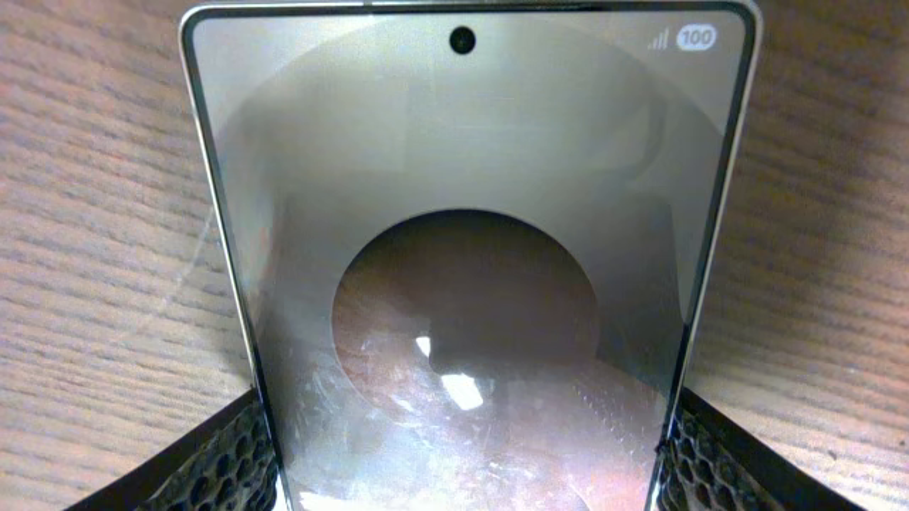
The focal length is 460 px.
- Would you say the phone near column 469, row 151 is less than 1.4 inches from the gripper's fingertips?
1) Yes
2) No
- 2
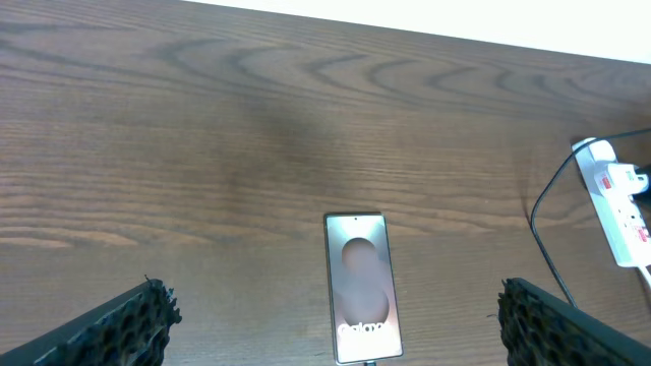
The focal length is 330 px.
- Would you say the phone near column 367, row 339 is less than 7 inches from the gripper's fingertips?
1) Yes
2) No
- 2
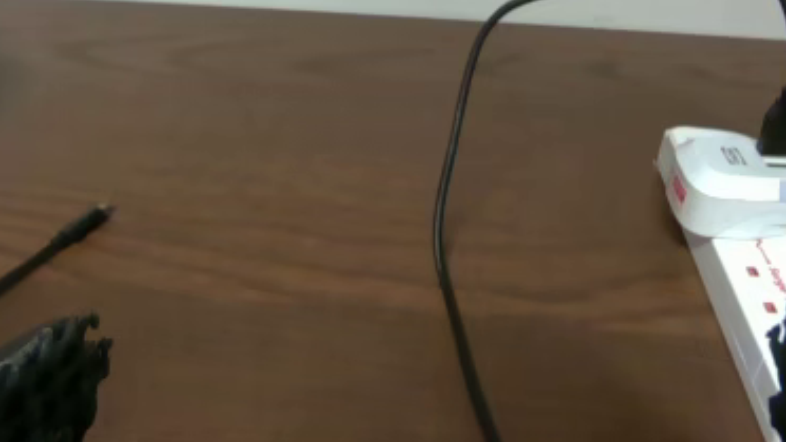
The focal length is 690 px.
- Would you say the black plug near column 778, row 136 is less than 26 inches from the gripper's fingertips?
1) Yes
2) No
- 1
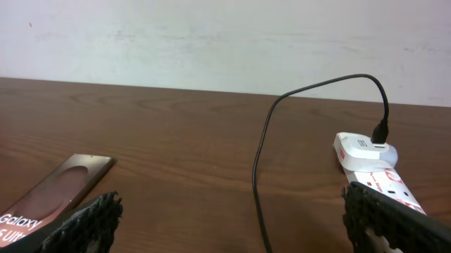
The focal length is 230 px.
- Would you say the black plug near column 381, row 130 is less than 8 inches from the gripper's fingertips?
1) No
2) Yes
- 1
